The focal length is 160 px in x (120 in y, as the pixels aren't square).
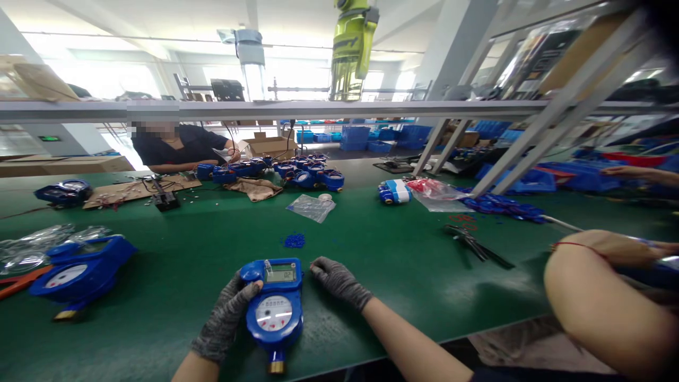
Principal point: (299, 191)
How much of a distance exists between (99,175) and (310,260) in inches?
73.56

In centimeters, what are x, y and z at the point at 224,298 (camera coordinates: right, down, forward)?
(-12.5, 23.7, 27.4)

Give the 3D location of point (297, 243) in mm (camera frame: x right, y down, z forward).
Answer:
(-7, 216, 504)

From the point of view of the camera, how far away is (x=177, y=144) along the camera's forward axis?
1076 mm

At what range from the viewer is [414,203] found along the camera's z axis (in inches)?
29.24

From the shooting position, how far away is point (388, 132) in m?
5.64

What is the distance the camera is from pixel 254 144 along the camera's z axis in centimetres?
281.2

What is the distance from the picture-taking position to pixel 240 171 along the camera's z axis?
0.91 meters

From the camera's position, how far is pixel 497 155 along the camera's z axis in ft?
3.07

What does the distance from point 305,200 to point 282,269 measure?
1.339 ft

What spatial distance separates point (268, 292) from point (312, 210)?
393mm

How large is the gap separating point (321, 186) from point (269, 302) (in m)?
0.63

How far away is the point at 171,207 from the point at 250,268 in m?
0.62

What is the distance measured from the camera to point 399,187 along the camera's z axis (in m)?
0.70

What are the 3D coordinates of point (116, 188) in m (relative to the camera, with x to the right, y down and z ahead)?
(-1.020, -0.017, 0.913)

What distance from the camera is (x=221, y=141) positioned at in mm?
1199

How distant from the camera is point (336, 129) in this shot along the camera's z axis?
17.091 feet
